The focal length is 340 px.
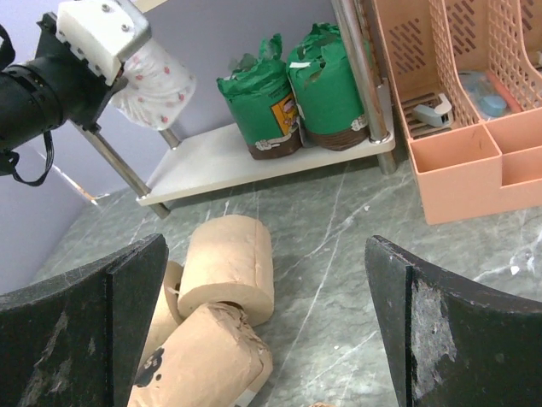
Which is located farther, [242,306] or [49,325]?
[242,306]

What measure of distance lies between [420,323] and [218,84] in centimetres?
47.4

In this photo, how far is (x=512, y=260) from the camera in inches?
13.63

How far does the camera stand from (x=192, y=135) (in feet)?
2.589

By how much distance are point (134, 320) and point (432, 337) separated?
0.095 m

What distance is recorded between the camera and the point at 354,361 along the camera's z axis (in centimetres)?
34.6

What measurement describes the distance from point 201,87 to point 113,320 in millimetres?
671

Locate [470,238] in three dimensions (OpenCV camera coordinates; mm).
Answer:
(233, 41, 384)

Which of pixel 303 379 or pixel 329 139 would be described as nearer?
pixel 303 379

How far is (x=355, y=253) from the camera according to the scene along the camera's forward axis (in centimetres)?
44.0

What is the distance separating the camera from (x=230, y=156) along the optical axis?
0.634 meters

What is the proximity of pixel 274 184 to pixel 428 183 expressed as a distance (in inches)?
11.97

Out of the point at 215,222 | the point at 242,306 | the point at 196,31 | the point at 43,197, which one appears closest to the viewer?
the point at 242,306

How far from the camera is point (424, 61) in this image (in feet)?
1.902

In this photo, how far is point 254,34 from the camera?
61.7cm

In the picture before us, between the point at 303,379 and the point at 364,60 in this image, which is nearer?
the point at 303,379

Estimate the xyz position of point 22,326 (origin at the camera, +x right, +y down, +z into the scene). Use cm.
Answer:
(-5.0, 2.5, 6.8)

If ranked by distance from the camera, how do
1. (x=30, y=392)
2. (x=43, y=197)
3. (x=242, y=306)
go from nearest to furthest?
(x=30, y=392) → (x=242, y=306) → (x=43, y=197)

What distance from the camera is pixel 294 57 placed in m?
0.462

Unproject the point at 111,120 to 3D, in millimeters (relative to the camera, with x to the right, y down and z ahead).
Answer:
(-373, -195, 786)

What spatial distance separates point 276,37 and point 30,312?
1.572ft

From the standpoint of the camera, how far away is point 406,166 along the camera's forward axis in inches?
20.04

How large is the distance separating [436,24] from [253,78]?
0.288 metres
